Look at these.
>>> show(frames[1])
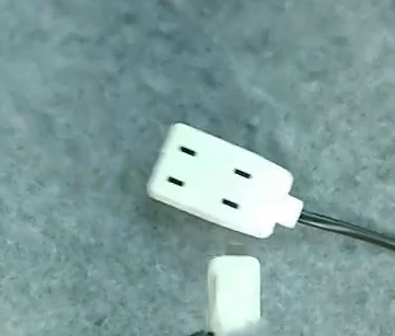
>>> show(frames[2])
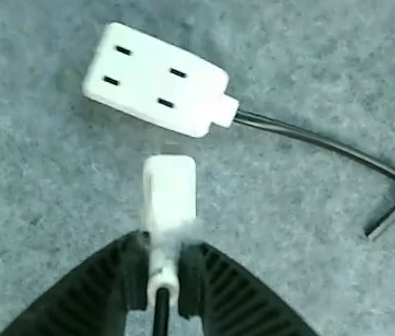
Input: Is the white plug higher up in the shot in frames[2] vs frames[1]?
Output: yes
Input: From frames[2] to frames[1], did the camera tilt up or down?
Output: up
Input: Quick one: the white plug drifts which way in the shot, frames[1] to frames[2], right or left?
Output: left
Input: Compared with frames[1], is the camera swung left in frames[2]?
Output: no
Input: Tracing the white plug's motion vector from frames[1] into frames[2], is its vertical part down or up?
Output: up
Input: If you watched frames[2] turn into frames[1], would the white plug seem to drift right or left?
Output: right
